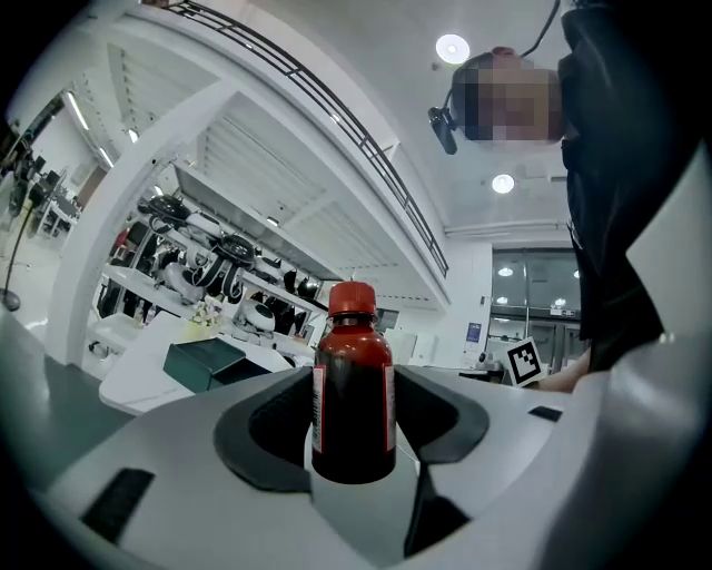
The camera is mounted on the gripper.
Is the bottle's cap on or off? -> On
Quick one: depth of point <487, 234>? Report lengths in feet. Leave out the unit. -> 12.3
please estimate depth for the small bottle at <354, 372>
Report lengths in feet. Leave out the unit. -> 0.3
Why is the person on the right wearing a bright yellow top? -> It isn't yellow; the top is black.
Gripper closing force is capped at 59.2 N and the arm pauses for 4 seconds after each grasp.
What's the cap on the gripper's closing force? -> The closing force is capped at 59.2 N.
Along the viewing direction, how far away is point <219, 213>? Report lengths in feet. Leave out the unit. -> 4.1
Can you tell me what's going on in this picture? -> A wide-angle view shows a reddish-brown bottle between dark gripper jaws in a bright white indoor space, with cluttered shelves behind and a person with a blurred face at the right.
